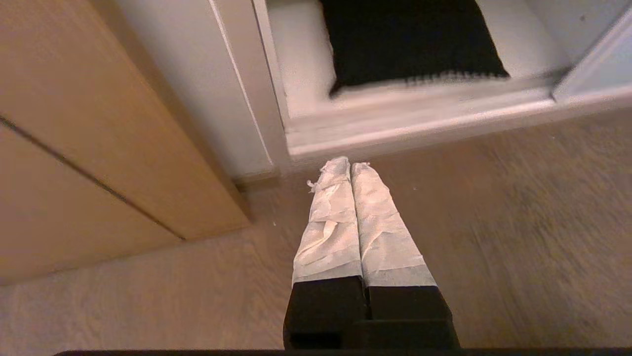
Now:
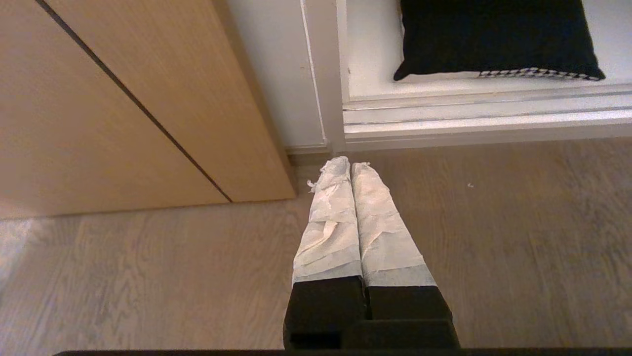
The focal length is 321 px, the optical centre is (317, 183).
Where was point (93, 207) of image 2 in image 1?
[27, 272]
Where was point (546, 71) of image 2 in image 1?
[462, 76]
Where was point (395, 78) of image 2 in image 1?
[330, 95]
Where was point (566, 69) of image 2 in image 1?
[478, 71]
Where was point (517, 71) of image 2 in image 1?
[438, 78]
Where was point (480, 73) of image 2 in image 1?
[406, 81]
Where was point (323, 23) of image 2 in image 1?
[250, 58]
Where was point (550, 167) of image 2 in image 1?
[480, 160]
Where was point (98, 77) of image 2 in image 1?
[13, 143]
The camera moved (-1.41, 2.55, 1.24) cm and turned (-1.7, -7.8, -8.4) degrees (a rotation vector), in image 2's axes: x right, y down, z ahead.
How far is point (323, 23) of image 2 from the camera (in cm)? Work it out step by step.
In image 1: (250, 58)
Lens distortion: small
Without the rotation = (250, 58) rotated by (1.7, 7.8, 8.4) degrees = (313, 44)
Parallax in y = 44 - 23 = 21 px
Pixels from centre = 44 - 183 = -139 px
Depth = (focal length * move down - pixels from centre * move ahead) / parallax = (321 * 2.55 - (-139) * 1.24) / 21 = (818.55 - (-172.36)) / 21 = 990.91 / 21 = 47.2 cm
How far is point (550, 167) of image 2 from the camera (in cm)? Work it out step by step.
In image 1: (480, 160)
Lens distortion: small
Without the rotation = (480, 160) rotated by (1.7, 7.8, 8.4) degrees = (542, 178)
Parallax in y = 178 - 167 = 11 px
Pixels from centre = 178 - 183 = -5 px
Depth = (focal length * move down - pixels from centre * move ahead) / parallax = (321 * 2.55 - (-5) * 1.24) / 11 = (818.55 - (-6.2)) / 11 = 824.75 / 11 = 75.0 cm
